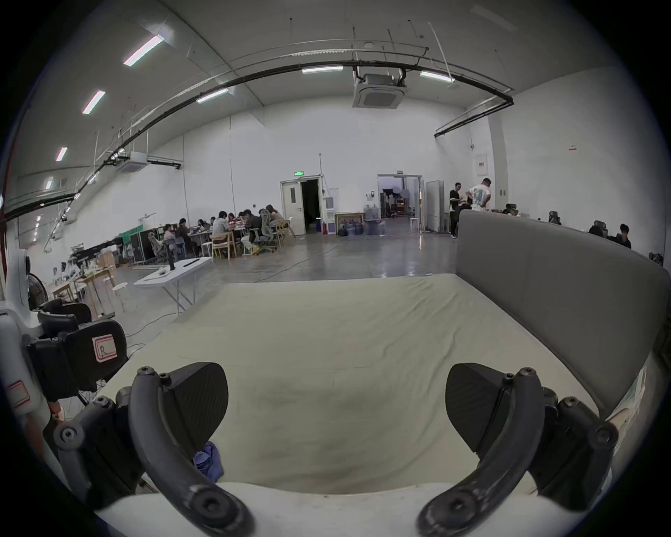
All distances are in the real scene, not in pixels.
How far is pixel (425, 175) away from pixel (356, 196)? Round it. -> Approximately 2.8 m
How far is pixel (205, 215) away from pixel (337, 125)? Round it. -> Approximately 6.3 m
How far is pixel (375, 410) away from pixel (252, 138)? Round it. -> Approximately 8.4 m
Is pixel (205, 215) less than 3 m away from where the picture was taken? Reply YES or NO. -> NO
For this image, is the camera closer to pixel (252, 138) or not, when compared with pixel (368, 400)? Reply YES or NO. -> NO
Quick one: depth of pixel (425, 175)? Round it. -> Approximately 6.5 m
